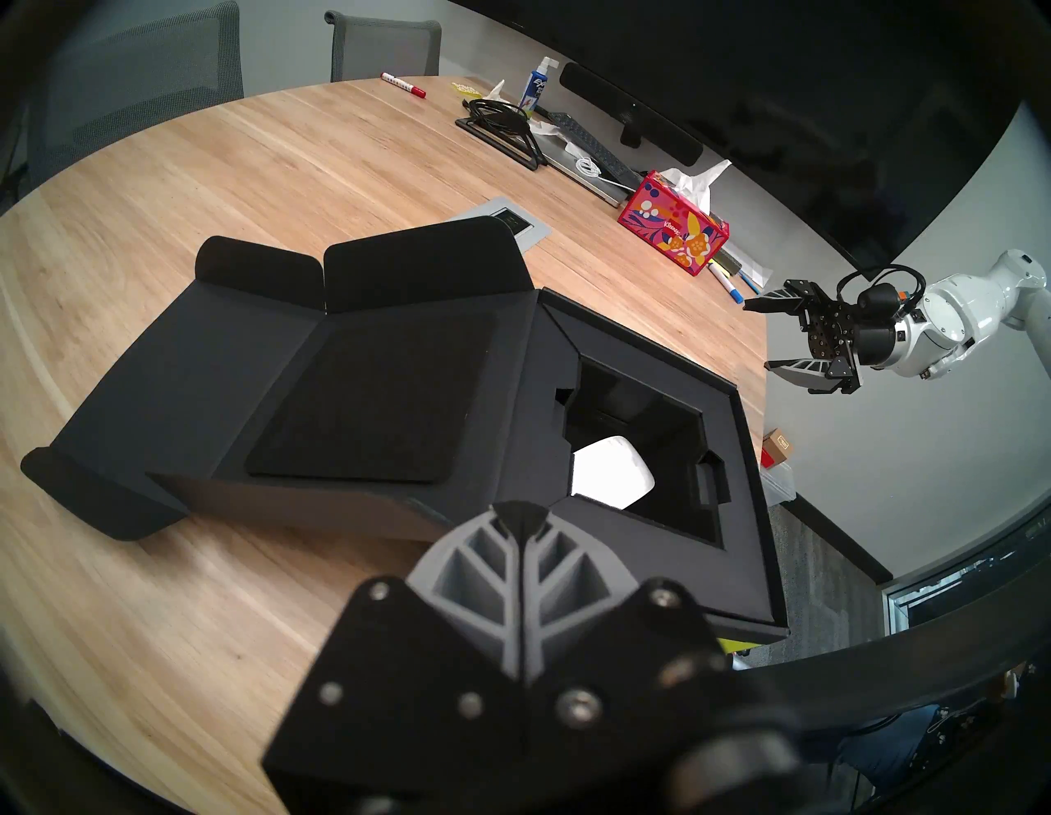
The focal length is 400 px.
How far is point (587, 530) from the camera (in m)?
0.215
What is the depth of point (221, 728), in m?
0.193
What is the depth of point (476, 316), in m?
0.310
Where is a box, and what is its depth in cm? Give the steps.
Position in the image: (658, 216)
Endpoints: (634, 194), (715, 253)
Apparent size = sqrt((715 - 634)**2 + (253 - 194)**2) = 100 px
True size ~ 22.4 cm
Distance = focal length * true size / apparent size = 400 * 22.4 / 100 = 89.6 cm
